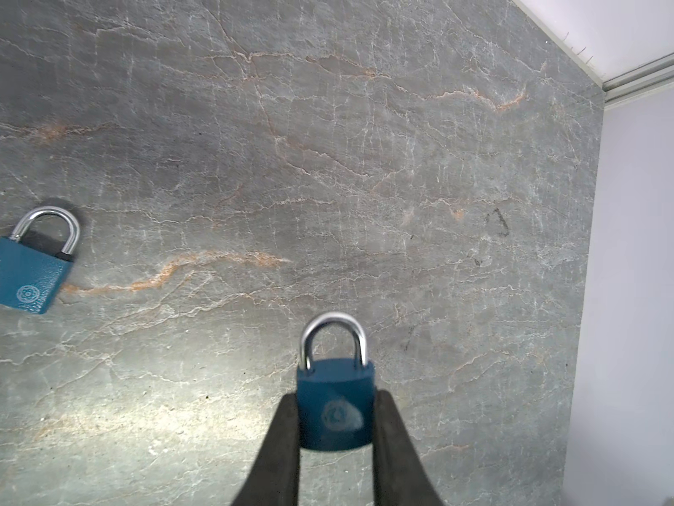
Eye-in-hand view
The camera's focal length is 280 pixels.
depth reading for the spot at <78, 21>: 19 cm
depth reading for the spot at <412, 375>: 32 cm
depth reading for the spot at <481, 72>: 37 cm
depth reading for the spot at <512, 124>: 40 cm
depth reading for the spot at <237, 376>: 24 cm
